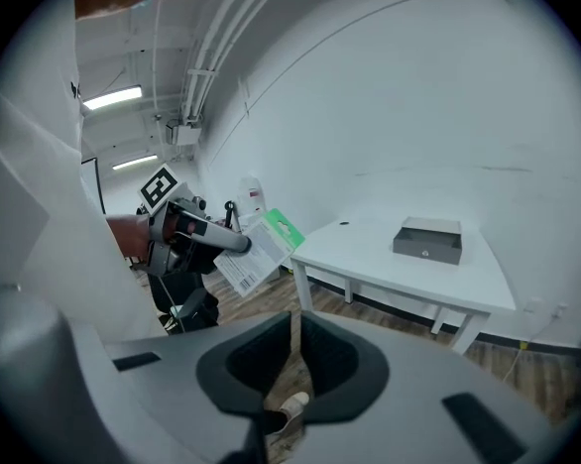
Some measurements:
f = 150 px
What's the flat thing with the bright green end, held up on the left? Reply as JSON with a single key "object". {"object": "white and green package"}
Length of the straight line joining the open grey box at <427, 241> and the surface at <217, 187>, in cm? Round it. 342 cm
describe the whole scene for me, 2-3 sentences A wide-angle wrist view shows a white table against a plain white wall, with a grey box sitting on it. On the left, another gripper with a black and white square marker on it holds a white and green package. The camera's own dark gripper fingers are at the bottom, and ceiling lights and pipes show at the upper left.
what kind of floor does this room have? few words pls Wood-look plank flooring
